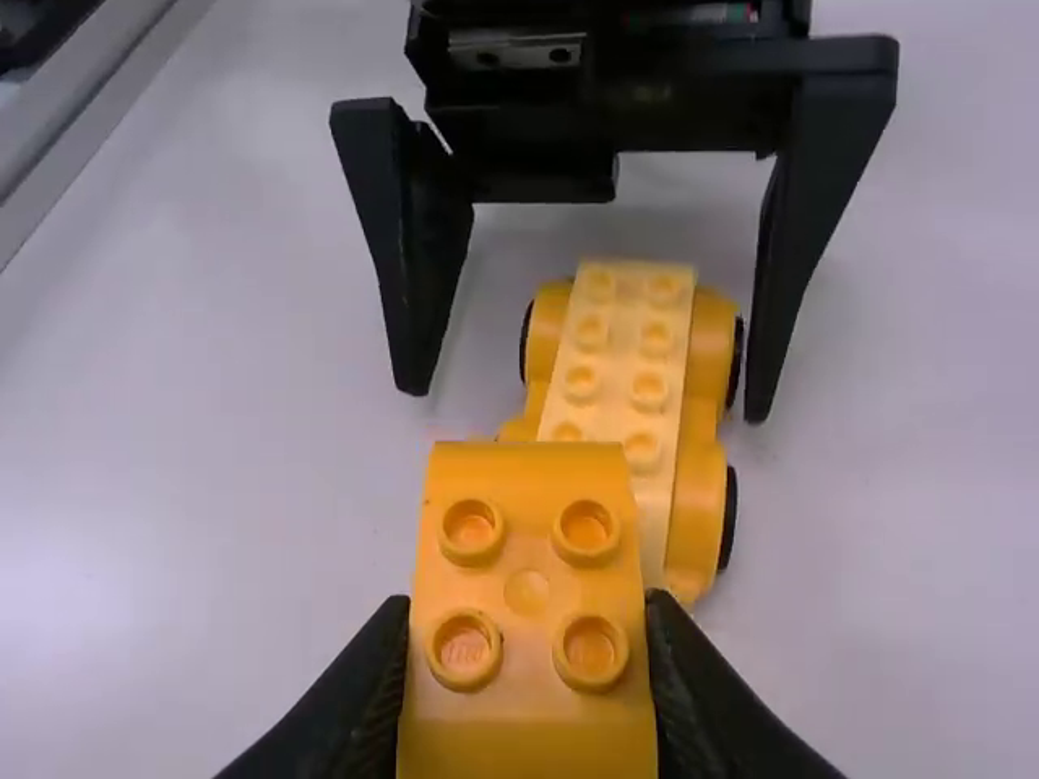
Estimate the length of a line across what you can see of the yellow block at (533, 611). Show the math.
Actual span ≈ 3.2 cm
Edge pixels: (411, 611), (642, 611)
Apparent span = 642 − 411 = 231 px
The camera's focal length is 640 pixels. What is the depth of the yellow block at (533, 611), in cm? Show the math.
Depth = focal length × actual span ÷ apparent span = 640 × 3.2 ÷ 231 = 8.9 cm
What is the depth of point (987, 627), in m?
0.148
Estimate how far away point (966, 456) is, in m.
0.172
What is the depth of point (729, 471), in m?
0.154
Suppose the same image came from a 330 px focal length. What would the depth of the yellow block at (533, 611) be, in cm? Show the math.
Depth = focal length × actual span ÷ apparent span = 330 × 3.2 ÷ 231 = 4.6 cm
